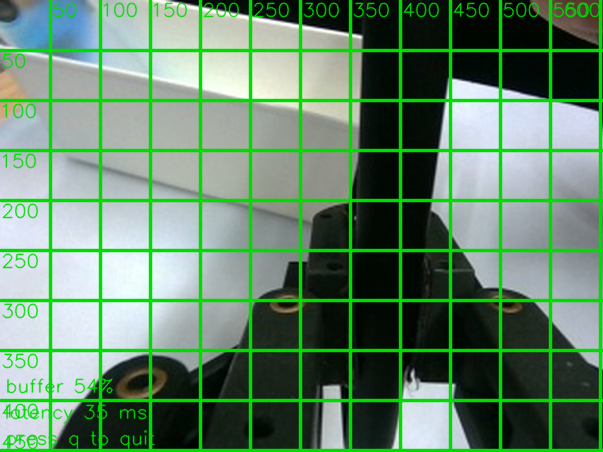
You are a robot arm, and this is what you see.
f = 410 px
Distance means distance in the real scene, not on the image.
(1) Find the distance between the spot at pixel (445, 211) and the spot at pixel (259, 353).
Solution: 26.1cm
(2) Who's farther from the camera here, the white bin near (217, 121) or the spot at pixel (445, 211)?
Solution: The spot at pixel (445, 211)
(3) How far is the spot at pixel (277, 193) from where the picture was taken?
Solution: 26.9cm
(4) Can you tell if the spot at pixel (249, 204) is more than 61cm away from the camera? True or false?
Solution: False
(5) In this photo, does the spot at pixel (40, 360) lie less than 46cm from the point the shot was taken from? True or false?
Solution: True
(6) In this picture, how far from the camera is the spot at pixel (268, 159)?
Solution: 24.7cm
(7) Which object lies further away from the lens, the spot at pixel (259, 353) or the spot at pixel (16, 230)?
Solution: The spot at pixel (16, 230)
